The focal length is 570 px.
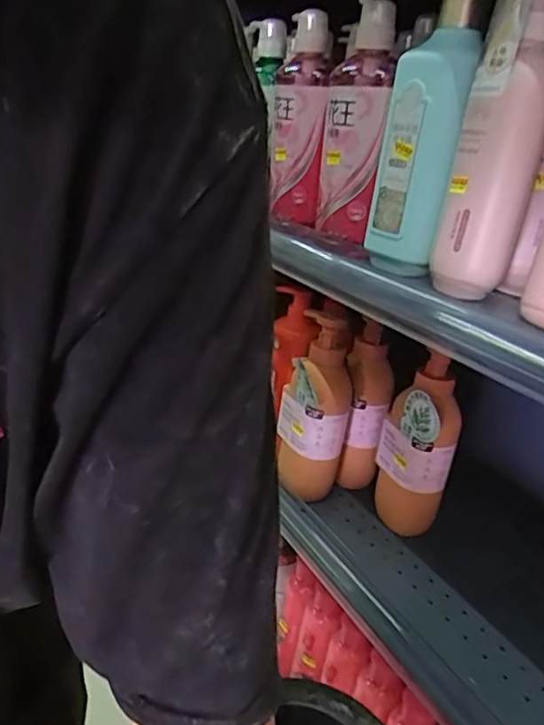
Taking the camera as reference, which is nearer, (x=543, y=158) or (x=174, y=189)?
(x=174, y=189)

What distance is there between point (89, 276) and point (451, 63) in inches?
15.88

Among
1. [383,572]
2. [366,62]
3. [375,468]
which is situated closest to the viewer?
[366,62]

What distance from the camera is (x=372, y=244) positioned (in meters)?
0.549

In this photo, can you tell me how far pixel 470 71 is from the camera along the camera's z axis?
45.2 centimetres

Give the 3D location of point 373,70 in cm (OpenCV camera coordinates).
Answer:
(9.3, -26.9, 54.4)

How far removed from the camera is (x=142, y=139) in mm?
166

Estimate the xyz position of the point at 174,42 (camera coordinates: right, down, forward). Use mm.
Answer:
(-28, -90, 165)

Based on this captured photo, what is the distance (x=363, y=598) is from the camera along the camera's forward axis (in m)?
0.624

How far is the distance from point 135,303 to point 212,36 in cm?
8.0

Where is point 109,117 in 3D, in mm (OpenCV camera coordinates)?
(-46, -68, 163)

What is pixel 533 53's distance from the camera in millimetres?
406

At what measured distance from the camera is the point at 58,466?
209 mm

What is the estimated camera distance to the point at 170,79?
16.6cm

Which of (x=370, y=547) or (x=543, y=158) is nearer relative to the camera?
(x=543, y=158)

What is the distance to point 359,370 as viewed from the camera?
2.377ft

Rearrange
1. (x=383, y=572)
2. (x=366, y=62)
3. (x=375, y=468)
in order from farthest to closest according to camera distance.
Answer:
(x=375, y=468) → (x=383, y=572) → (x=366, y=62)

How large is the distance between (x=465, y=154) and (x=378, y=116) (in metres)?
0.113

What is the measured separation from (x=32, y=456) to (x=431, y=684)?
19.55 inches

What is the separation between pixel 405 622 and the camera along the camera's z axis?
579 millimetres

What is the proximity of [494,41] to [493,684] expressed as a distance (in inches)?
21.29

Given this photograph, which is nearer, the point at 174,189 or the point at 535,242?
the point at 174,189

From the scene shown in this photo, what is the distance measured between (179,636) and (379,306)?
378mm
